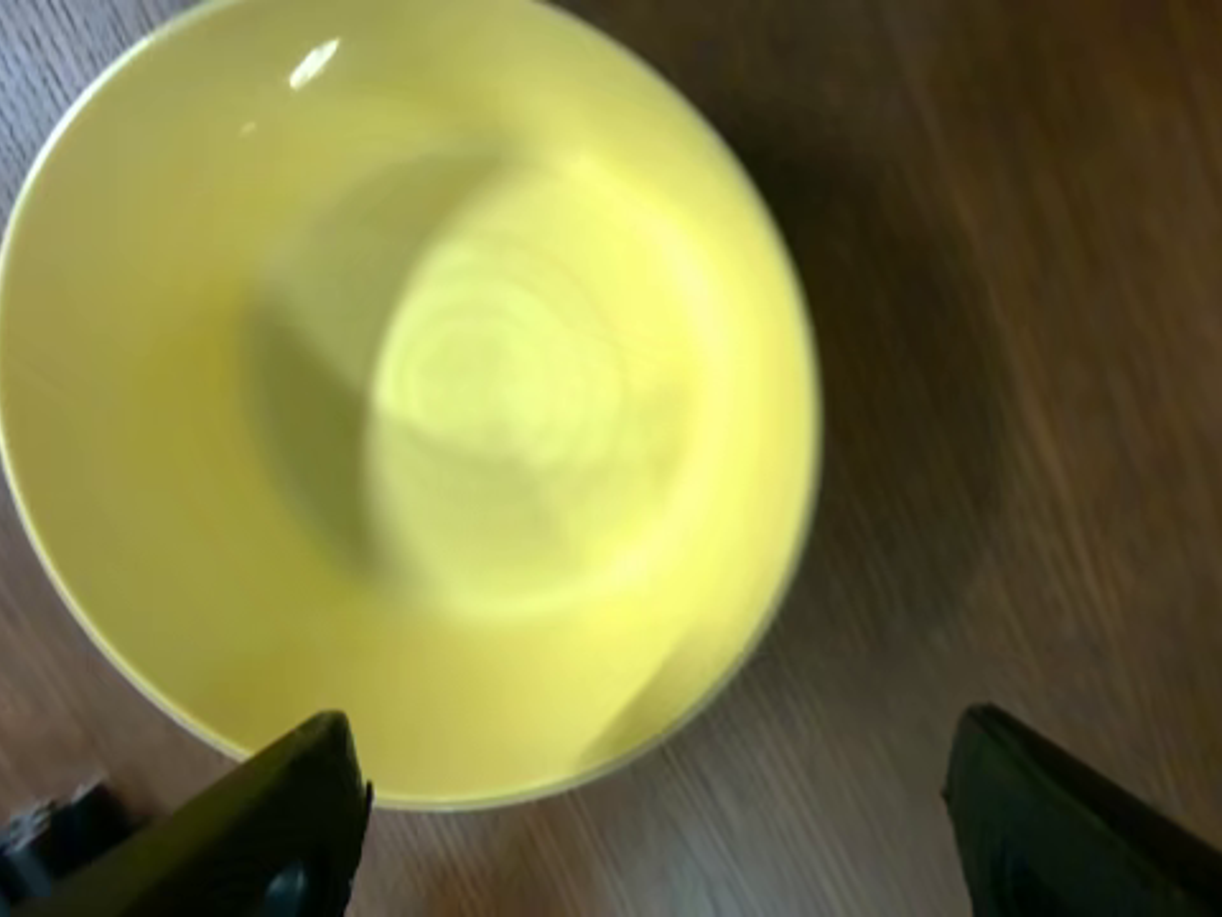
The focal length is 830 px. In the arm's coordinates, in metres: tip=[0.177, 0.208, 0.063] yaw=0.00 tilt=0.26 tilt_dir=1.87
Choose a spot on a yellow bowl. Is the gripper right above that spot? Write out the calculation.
Yellow bowl: at (403, 365)
Going straight down, the gripper lands at: (681, 598)
Offset right in the image ≈ -0.056 m
Offset up in the image ≈ 0.036 m
Image right, in the arm's axes = (cos(yaw), sin(yaw)) = (cos(0.00), sin(0.00)) = (1.000, 0.000)
Image up, in the arm's axes = (-sin(yaw), cos(yaw)) = (0.000, 1.000)
Move = offset right × image right + offset up × image up = -0.056 × (1.000, 0.000) + 0.036 × (0.000, 1.000) = (-0.056, 0.036) m
Target = tip + move = (0.177, 0.208) + (-0.056, 0.036) = (0.121, 0.244) m
Length of the move = √((-0.056)² + 0.036²) = 0.067 m
Lined up (within 0.02 m)? 0.067 ≥ 0.02, so no
